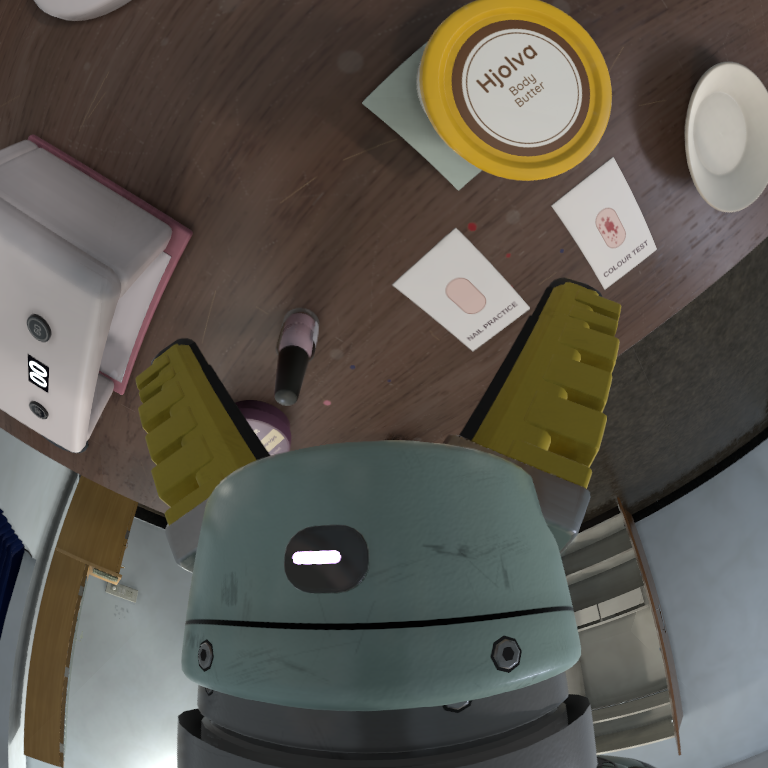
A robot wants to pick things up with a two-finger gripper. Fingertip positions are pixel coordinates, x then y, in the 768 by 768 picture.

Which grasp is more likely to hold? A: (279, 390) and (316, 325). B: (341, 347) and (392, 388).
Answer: A

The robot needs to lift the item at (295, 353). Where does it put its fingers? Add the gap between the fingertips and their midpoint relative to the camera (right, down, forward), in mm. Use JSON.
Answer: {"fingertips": [[269, 349], [316, 367]], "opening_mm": 31, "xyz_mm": [-55, -15, 215]}

